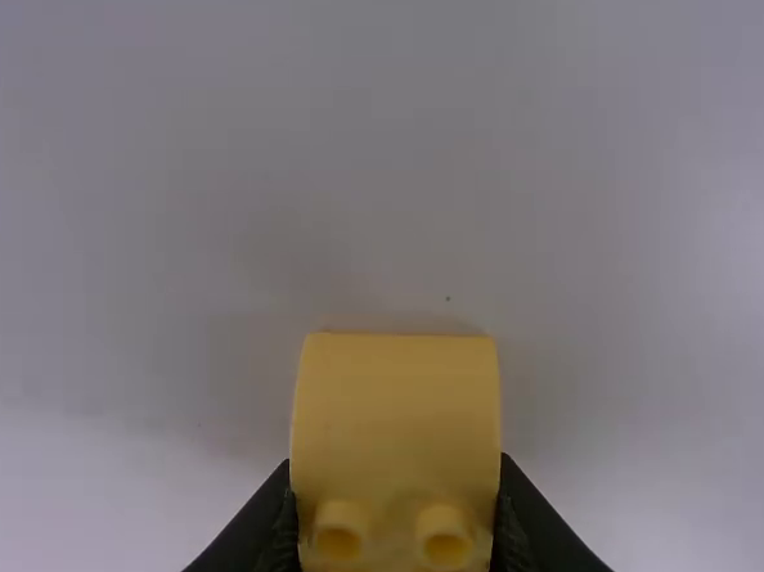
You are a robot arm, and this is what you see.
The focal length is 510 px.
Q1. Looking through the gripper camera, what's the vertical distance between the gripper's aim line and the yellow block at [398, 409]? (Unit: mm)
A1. Up: 23mm.

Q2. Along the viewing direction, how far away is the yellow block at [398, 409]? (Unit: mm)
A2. 78mm.

